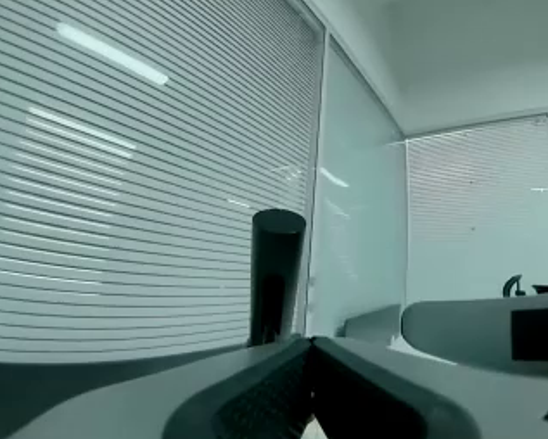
I'm wondering how far the surface at column 372, row 45 is from the surface at column 239, row 279. (Unit: meters) Leave out the unit.
1.7
Find the distance between the surface at column 239, row 279 and the camera. (Unit: meters) Leave out the unit.
0.7
Identify whichever of the surface at column 381, row 166 and the surface at column 344, row 146 lies farther from the camera.
surface at column 381, row 166
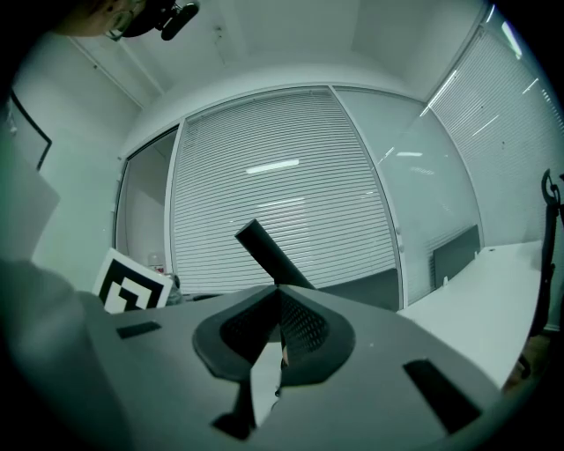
I'm wondering how far the surface at column 300, row 202 is from the surface at column 287, row 107. (Unit: meters) Leave out the unit.
0.7
Find the distance between the surface at column 191, row 210 and the camera. (Unit: meters) Leave out the unit.
0.7
Identify whichever of the surface at column 300, row 202 and the surface at column 287, row 107 lies farther from the camera.
surface at column 287, row 107
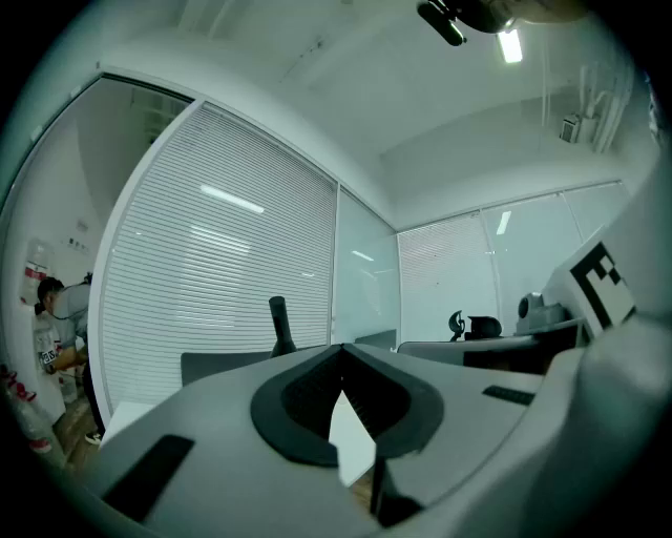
I'm wondering how far the surface at column 365, row 292 is from the surface at column 432, row 182. (Unit: meters) Leave out the unit.
1.7
Find the distance between the surface at column 193, row 213 and the camera. (Unit: meters) Leave out the unit.
0.6
Identify whichever of the surface at column 299, row 323 and the surface at column 365, row 292 lies farther from the camera.
surface at column 365, row 292
